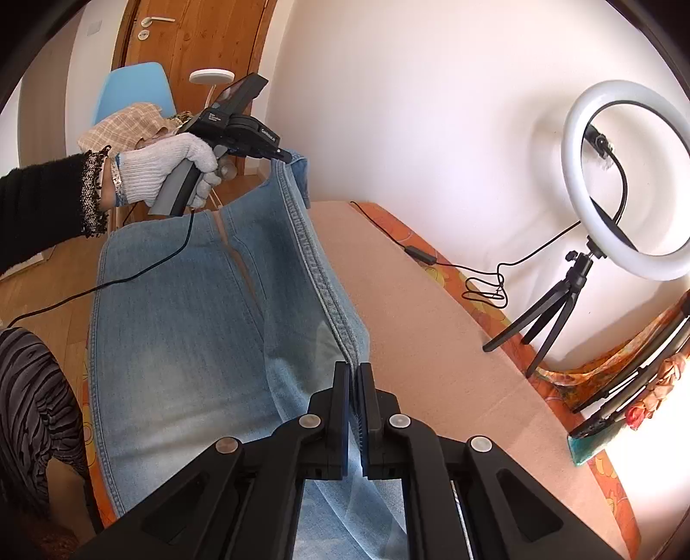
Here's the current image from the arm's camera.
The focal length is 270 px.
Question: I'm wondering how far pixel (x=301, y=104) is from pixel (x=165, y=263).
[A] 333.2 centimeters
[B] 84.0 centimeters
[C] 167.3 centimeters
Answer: B

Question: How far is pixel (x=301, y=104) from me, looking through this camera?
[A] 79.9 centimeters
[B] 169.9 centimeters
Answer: A

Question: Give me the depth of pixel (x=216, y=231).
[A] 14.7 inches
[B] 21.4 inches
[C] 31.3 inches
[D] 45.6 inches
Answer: A

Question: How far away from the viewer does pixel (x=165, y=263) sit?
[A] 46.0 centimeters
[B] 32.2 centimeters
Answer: B

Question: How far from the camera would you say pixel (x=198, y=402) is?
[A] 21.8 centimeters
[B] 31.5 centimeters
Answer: A

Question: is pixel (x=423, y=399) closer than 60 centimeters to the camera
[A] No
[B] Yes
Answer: B

